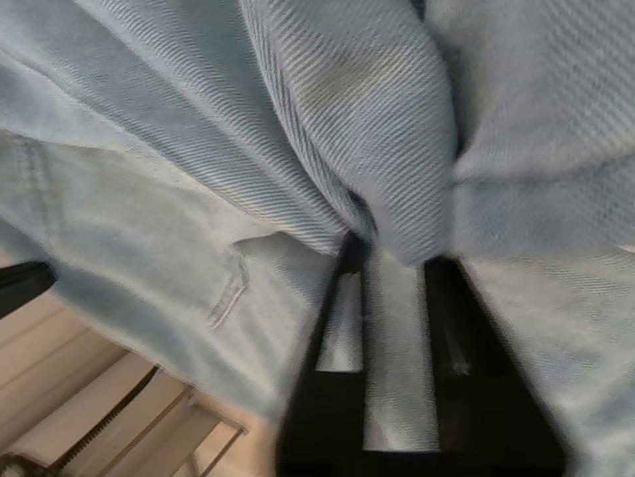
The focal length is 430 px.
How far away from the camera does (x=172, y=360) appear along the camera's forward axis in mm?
335

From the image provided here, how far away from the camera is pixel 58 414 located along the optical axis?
3.581ft

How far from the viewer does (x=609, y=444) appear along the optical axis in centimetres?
17.4

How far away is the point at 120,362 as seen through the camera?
1221 mm

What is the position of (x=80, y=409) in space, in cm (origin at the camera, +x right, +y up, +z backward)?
(-58.1, -42.2, -110.2)

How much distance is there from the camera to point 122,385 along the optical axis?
116.2 cm

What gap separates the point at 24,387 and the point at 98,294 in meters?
0.912

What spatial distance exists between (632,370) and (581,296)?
42mm

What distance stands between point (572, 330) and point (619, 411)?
47 mm

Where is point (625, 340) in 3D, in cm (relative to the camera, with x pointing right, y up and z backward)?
(11.7, -3.9, -15.0)

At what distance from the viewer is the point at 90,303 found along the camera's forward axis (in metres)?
0.327

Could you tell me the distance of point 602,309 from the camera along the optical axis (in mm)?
146

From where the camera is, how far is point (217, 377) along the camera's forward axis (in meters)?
0.326

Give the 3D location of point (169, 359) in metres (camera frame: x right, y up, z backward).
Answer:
(-0.112, -0.092, -0.336)

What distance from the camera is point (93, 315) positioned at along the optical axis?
1.090ft
